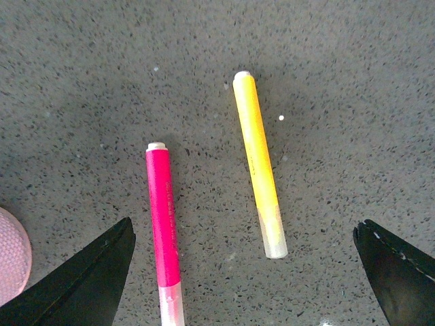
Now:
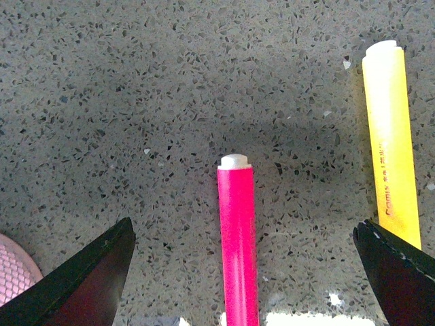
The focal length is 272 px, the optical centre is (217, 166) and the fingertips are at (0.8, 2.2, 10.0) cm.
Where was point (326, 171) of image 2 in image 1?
[218, 152]
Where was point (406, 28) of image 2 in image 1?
[259, 64]
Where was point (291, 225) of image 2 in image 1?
[198, 188]
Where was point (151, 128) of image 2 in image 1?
[105, 130]
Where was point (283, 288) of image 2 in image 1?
[194, 232]
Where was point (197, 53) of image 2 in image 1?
[133, 83]
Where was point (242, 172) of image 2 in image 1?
[162, 152]
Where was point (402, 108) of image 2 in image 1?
[255, 111]
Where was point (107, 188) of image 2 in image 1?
[75, 170]
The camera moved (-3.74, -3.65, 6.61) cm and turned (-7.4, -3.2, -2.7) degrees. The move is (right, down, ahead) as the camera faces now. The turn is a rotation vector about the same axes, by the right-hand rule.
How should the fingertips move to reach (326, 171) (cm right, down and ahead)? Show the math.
Match in image 1: (218, 152)
Lens distortion: small
With the camera's turn undone = (218, 152) rotated by (7.4, 3.2, 2.7) degrees = (235, 117)
Parallax in x = 235 - 326 = -91 px
Pixels from centre = 235 - 217 = 18 px
Depth = (focal length * move right - pixels from centre * move ahead) / parallax = (272 * (-3.74) - 18 * 6.61) / (-91) = (-1017.28 - 118.98) / (-91) = -1136.26 / (-91) = 12.5 cm
Right of the camera = (x - centre x) * depth / focal length = (326 - 217) * 12.5 / 272 = 5.0 cm
Down from the camera = (y - centre y) * depth / focal length = (171 - 166) * 12.5 / 272 = 0.2 cm
Offset = (right, down, depth) - fingertips = (5.0, 0.2, 12.5) - (0.8, 2.2, 10.0) = (4.2, -2.0, 2.5) cm
Between the fingers? no
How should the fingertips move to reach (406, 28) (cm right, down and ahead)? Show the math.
Match in image 1: (259, 64)
Lens distortion: small
With the camera's turn undone = (259, 64) rotated by (7.4, 3.2, 2.7) degrees = (284, 23)
Parallax in x = 284 - 406 = -122 px
Pixels from centre = 284 - 217 = 67 px
Depth = (focal length * move right - pixels from centre * move ahead) / parallax = (272 * (-3.74) - 67 * 6.61) / (-122) = (-1017.28 - 442.87) / (-122) = -1460.15 / (-122) = 12.0 cm
Right of the camera = (x - centre x) * depth / focal length = (406 - 217) * 12.0 / 272 = 8.3 cm
Down from the camera = (y - centre y) * depth / focal length = (28 - 166) * 12.0 / 272 = -6.1 cm
Offset = (right, down, depth) - fingertips = (8.3, -6.1, 12.0) - (0.8, 2.2, 10.0) = (7.5, -8.3, 2.0) cm
Between the fingers? no
